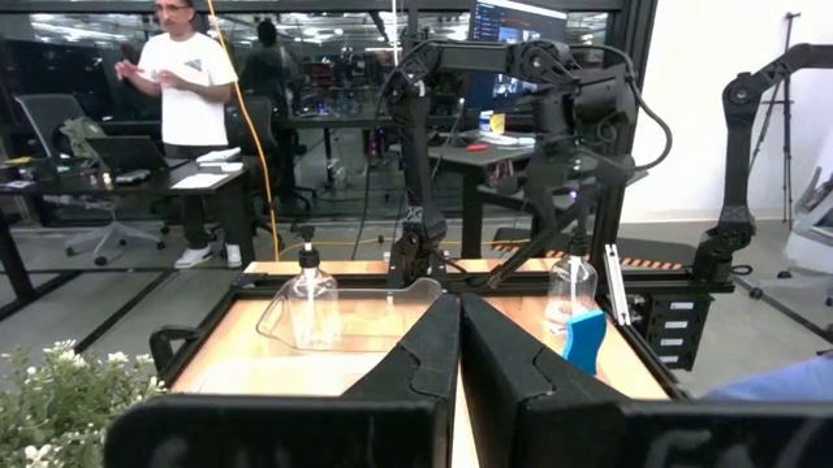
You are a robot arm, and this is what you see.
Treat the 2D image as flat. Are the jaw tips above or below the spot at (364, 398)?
Above
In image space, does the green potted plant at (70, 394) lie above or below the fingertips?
Below
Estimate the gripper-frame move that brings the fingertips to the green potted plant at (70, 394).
28.1cm left, then 16.8cm down, then 16.5cm forward
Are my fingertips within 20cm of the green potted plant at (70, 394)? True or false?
False
